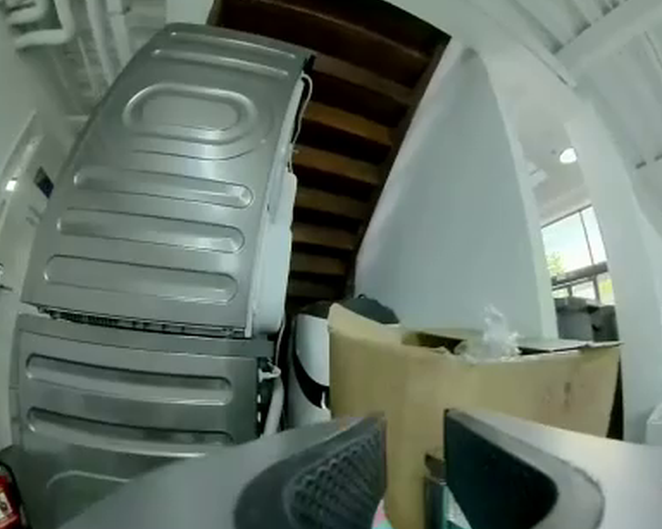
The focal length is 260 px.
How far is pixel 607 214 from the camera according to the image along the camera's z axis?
37.12 inches

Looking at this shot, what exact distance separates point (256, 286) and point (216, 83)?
0.521 metres

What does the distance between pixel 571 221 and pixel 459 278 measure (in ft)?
10.640

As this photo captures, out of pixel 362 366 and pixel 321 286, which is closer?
pixel 362 366

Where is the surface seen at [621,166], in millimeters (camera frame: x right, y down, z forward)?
(1649, -665, 893)

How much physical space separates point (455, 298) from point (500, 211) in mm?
432

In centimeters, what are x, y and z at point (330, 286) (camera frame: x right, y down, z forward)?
(-1.1, 20.5, 242.8)

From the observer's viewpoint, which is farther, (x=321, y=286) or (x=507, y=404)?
(x=321, y=286)

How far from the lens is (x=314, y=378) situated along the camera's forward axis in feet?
3.525

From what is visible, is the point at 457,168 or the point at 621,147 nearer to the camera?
the point at 457,168

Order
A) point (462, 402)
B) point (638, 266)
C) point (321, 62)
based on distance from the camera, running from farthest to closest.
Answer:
1. point (321, 62)
2. point (638, 266)
3. point (462, 402)

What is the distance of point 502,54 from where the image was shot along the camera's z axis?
1044 millimetres

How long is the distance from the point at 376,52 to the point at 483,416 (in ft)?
5.772

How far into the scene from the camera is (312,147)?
5.534 ft

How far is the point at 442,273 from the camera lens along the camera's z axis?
118.5cm

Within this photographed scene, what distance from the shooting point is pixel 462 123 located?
1.183m

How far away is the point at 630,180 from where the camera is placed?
870mm

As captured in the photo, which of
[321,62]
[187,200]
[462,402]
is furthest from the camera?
[321,62]

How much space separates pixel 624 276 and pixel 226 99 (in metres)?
1.834

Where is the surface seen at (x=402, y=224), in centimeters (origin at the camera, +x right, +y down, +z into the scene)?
(46.6, -27.2, 168.6)

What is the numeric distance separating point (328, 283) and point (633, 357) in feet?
7.591

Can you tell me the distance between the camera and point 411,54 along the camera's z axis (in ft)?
4.097

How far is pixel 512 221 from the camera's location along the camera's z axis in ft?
2.630
